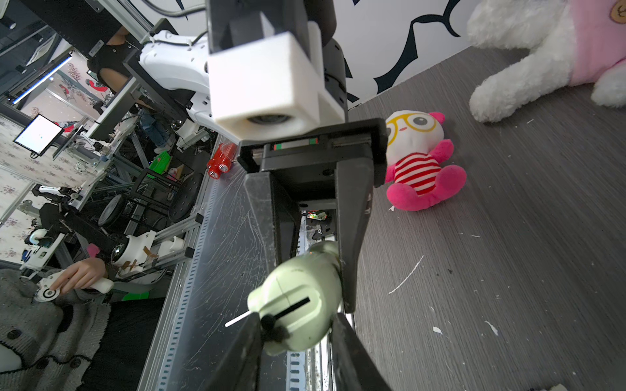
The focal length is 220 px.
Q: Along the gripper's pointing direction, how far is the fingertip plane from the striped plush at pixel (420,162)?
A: Still 27.9cm.
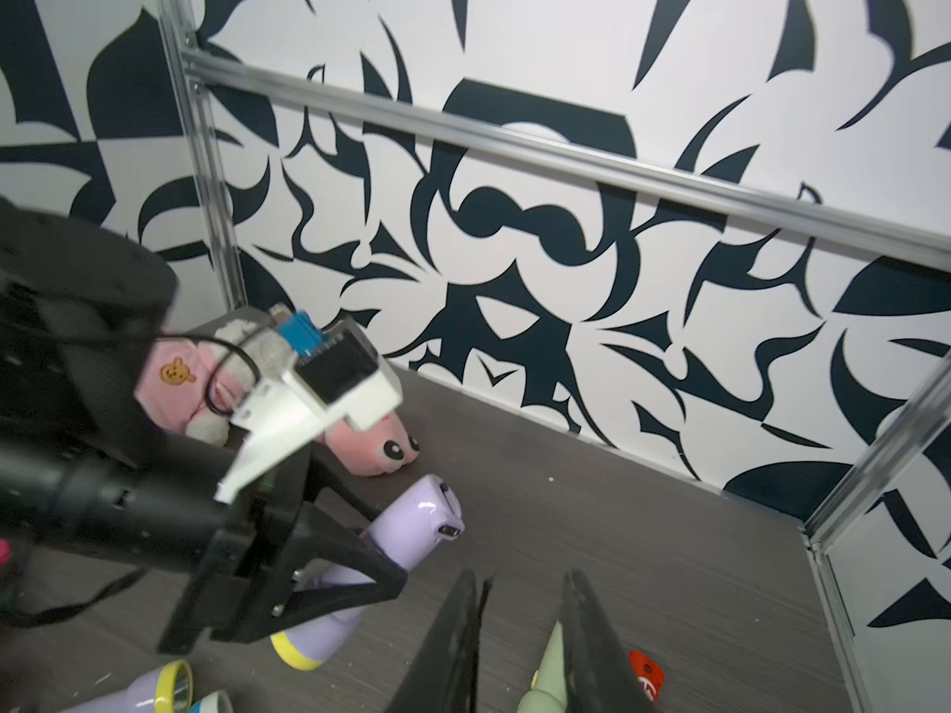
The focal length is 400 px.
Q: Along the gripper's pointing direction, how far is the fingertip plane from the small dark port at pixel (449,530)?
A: Still 11.0cm.
